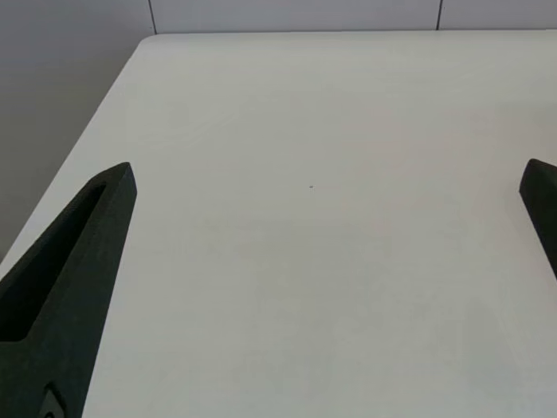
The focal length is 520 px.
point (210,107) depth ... 553 mm
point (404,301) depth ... 358 mm
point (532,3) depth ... 661 mm
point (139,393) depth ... 314 mm
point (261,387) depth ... 314 mm
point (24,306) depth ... 85 mm
